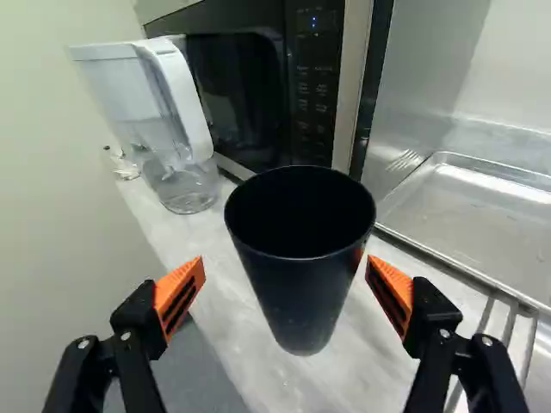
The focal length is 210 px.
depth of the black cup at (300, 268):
9 cm.
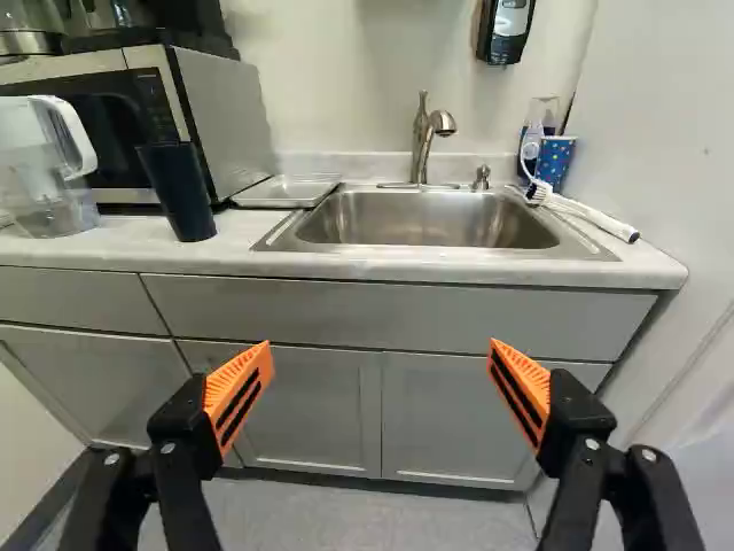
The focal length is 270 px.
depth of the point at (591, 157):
61 cm.
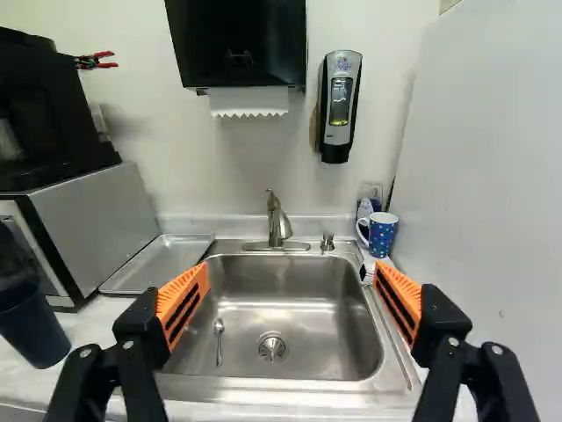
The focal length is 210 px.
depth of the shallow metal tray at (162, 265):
67 cm.
